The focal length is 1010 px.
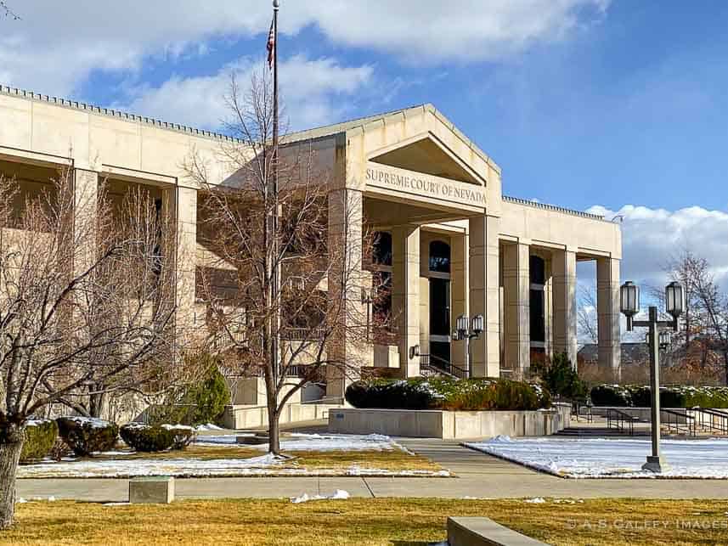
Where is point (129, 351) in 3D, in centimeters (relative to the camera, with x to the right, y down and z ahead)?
(-427, 144, 1846)

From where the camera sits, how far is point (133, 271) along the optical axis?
2622cm

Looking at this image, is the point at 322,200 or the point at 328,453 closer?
the point at 328,453

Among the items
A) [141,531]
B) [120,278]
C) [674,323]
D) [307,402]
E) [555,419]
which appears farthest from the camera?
[307,402]

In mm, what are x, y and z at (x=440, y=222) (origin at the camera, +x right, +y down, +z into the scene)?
(3805, -2537, 50477)

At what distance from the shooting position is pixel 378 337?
3981 centimetres

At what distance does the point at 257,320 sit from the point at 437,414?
352 inches

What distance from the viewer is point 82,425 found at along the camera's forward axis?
22112mm

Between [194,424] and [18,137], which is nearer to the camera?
[194,424]

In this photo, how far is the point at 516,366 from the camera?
5918 centimetres

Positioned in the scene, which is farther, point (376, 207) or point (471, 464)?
point (376, 207)

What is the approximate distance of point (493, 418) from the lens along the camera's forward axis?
31087 mm

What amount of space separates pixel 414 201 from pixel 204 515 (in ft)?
103

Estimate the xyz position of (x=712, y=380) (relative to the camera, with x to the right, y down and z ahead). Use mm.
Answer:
(17462, 5408, 50880)

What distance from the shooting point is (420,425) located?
99.3ft

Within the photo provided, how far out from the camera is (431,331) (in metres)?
59.2

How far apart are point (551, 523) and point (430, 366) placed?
4232 cm

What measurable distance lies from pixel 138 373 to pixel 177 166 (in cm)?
1677

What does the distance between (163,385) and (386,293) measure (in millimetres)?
9236

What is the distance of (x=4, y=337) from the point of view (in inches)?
547

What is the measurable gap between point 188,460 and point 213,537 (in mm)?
10317

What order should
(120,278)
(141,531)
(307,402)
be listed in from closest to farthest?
(141,531) → (120,278) → (307,402)

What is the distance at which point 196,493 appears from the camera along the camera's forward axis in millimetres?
16010
